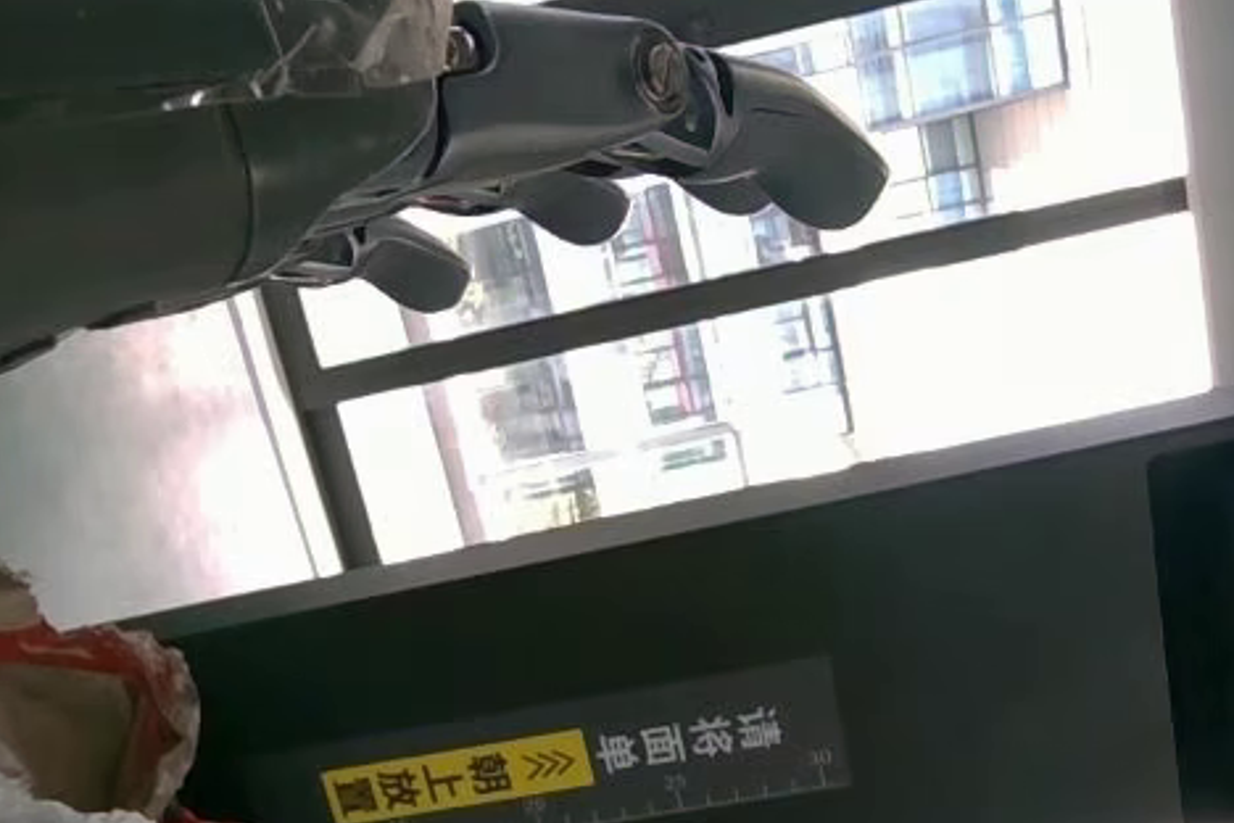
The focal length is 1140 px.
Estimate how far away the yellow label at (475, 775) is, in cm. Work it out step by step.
Physical size ~ 8.0 cm
Endpoints: (328, 801), (585, 757)
Size in the image = sqrt((585 - 328)**2 + (801 - 757)**2) = 261 px
Distance = focal length * physical size / size in the image = 1140 * 8.0 / 261 = 34.9 cm
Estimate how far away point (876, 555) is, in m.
0.308
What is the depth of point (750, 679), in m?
0.320
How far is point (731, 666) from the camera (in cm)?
31.9
